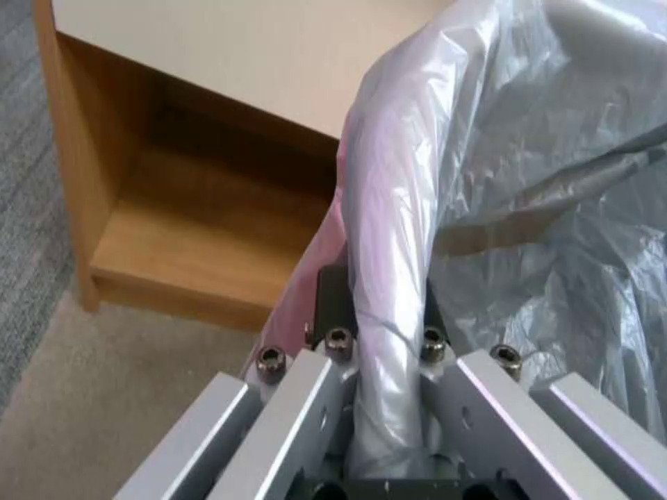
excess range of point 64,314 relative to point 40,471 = 81 millimetres
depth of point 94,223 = 386 millimetres
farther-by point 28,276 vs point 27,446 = 85 millimetres
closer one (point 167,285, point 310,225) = point 167,285
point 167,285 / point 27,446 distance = 173 millimetres
